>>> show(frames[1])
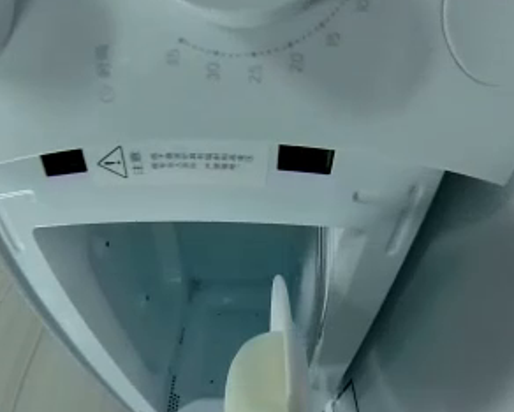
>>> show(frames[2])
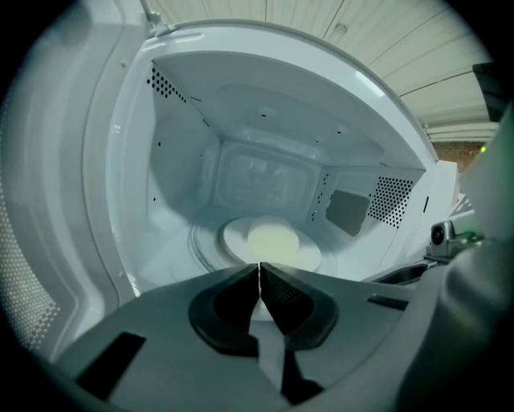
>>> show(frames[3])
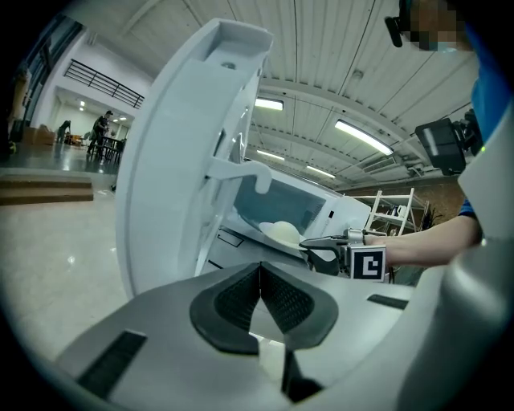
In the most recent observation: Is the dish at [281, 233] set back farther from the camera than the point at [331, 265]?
yes

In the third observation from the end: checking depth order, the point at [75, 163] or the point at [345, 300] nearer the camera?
It's the point at [75, 163].

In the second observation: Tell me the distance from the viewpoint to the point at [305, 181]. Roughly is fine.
The depth is 13 inches.

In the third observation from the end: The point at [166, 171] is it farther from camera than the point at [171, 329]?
no

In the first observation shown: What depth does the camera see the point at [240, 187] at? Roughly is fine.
The camera is 5 inches from the point at [240, 187].

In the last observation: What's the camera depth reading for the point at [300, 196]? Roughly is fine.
16 inches, roughly.

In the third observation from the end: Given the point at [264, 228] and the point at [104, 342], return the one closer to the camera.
The closer one is the point at [104, 342].

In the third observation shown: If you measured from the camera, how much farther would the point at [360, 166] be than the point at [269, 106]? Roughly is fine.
42 inches behind.

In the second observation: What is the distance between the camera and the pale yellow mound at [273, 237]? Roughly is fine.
The camera is 6 inches from the pale yellow mound at [273, 237].

